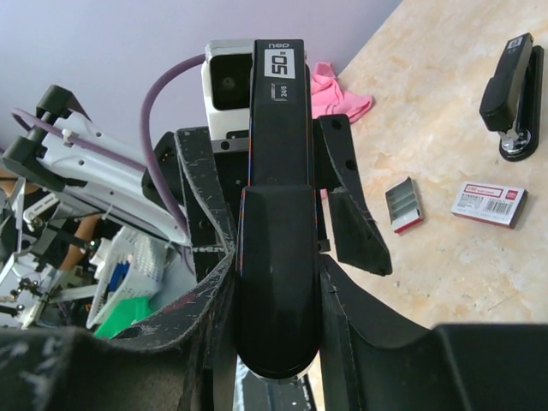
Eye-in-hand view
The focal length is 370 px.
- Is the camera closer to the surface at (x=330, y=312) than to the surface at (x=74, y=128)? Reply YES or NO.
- YES
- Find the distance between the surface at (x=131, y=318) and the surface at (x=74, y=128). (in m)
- about 0.655 m
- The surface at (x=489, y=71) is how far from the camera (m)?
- about 0.462 m
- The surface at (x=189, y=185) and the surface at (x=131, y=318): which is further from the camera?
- the surface at (x=131, y=318)
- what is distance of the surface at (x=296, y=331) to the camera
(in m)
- about 0.072 m
